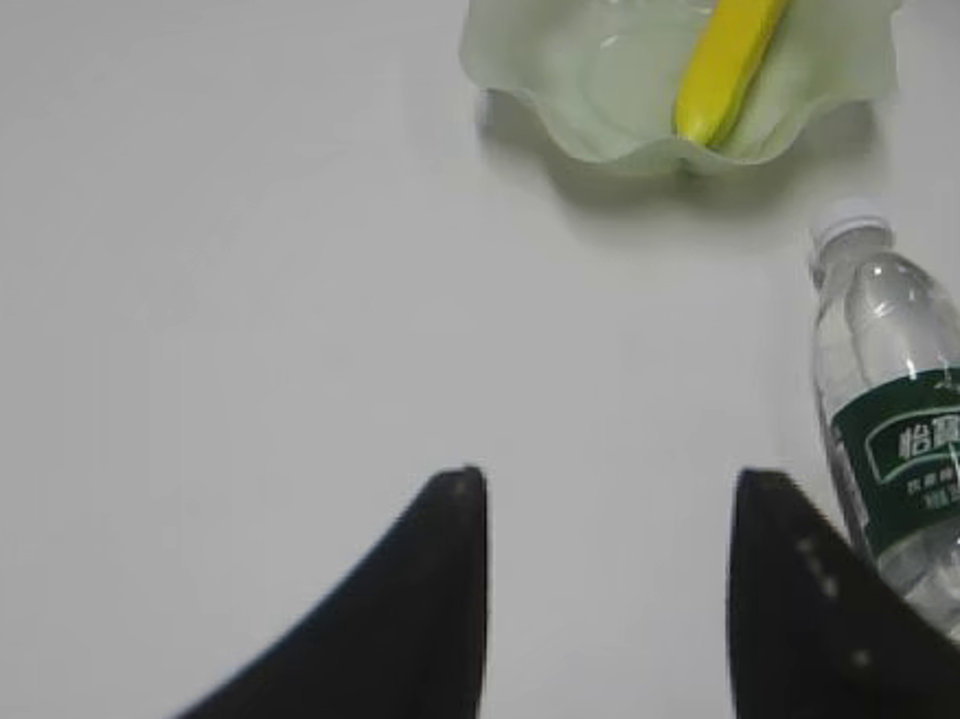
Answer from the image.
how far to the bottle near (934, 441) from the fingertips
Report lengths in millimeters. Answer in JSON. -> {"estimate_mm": 270}
